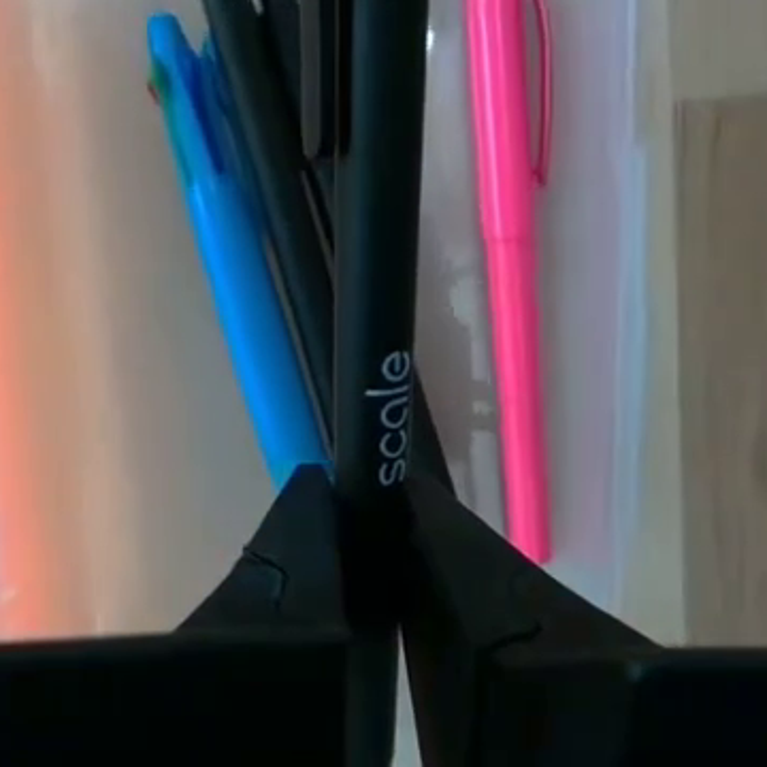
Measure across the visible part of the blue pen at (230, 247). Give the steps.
True size ≈ 1.3 cm
Endpoints: (203, 255), (260, 239)
Size in the image = √((260 - 203)² + (255 - 239)²) = 59 px
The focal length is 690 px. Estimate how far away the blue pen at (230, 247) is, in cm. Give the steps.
Depth = focal length · true size / size in the image = 690 · 1.3 / 59 = 15.2 cm
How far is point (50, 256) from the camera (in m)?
0.167
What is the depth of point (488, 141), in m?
0.143
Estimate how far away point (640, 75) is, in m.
0.147
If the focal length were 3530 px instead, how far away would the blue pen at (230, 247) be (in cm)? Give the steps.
Depth = focal length · true size / size in the image = 3530 · 1.3 / 59 = 77.8 cm
